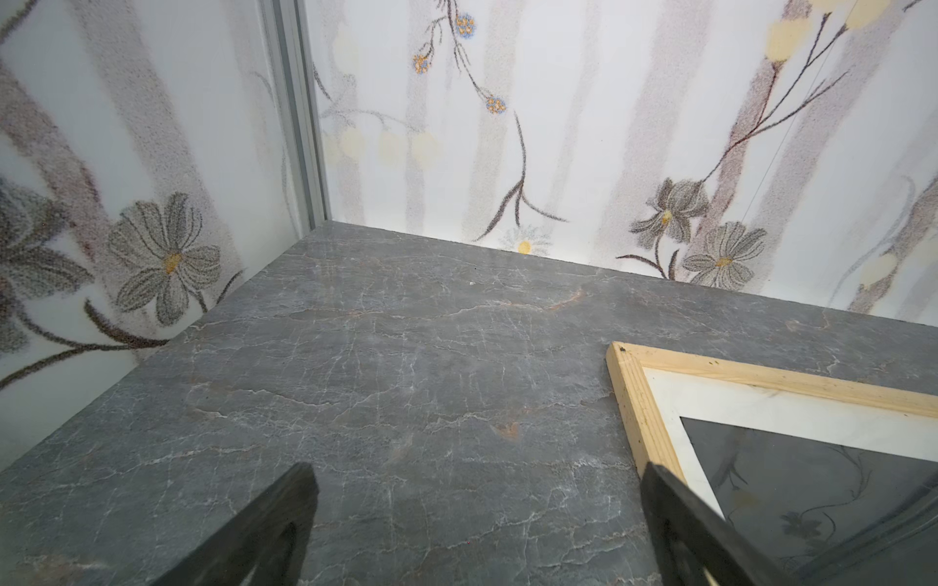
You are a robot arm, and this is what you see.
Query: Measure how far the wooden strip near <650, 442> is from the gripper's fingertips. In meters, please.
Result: roughly 0.182 m
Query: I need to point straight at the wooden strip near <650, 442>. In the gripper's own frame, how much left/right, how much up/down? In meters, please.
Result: 0.118 m to the right; 0.101 m down
